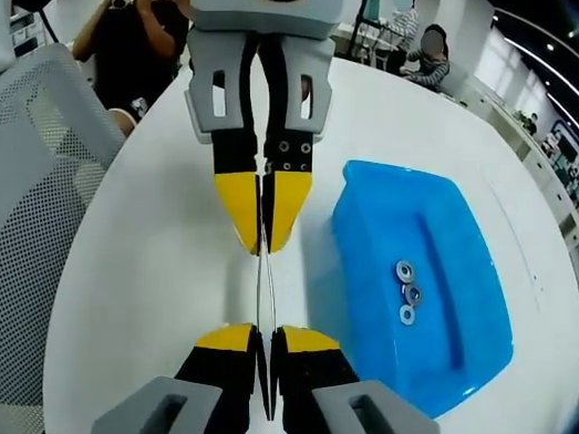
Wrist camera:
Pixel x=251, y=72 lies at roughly 37 centimetres from the camera.
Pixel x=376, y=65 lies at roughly 178 centimetres from the camera.
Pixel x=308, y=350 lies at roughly 8 centimetres from the camera.
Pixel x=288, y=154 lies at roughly 12 centimetres from the camera.
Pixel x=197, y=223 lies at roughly 16 centimetres from the camera.
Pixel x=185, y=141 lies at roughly 22 centimetres from the camera.
